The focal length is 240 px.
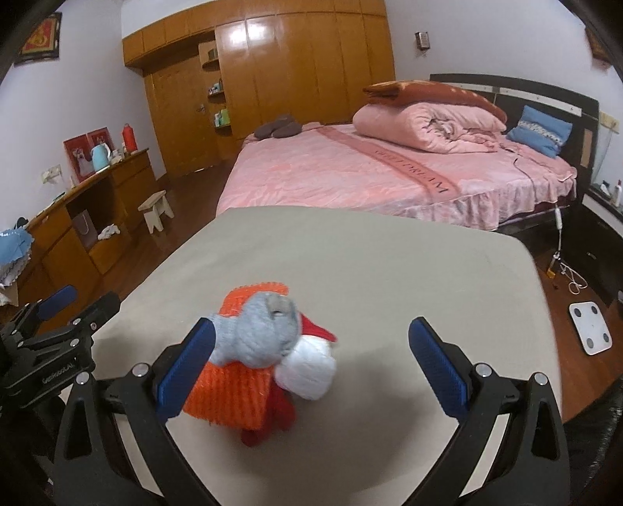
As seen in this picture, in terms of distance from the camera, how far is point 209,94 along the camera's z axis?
92.67 inches

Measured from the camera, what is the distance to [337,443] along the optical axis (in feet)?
0.429

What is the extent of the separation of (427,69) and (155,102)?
369.7cm

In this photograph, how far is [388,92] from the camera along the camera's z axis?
832 mm

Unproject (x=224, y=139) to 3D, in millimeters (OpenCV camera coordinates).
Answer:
(-1191, -1570, 2800)

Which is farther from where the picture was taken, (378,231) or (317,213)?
(317,213)

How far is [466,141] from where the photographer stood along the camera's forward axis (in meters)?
0.847

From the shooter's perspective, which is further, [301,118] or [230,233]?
[301,118]

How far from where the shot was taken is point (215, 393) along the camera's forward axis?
12.8 cm

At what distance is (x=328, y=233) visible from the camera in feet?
1.131

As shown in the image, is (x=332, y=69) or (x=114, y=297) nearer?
(x=114, y=297)

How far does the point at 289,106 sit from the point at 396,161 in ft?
7.931

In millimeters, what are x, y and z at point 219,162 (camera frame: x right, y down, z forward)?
(-1373, -1379, 3140)

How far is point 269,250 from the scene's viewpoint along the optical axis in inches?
13.09

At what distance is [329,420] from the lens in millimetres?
146

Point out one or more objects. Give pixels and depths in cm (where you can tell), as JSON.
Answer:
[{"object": "white ball", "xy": [307, 373], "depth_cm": 14.8}, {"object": "grey balled sock", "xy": [261, 334], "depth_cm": 13.4}, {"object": "pink bed", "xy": [389, 167], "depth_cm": 73.9}, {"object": "beige table", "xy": [389, 265], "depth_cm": 27.5}, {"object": "white scale", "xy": [589, 327]}, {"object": "orange knitted cloth", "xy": [230, 393], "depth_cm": 12.9}]

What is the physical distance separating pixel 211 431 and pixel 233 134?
10.389 ft

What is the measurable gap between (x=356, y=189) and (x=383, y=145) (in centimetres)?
55.4
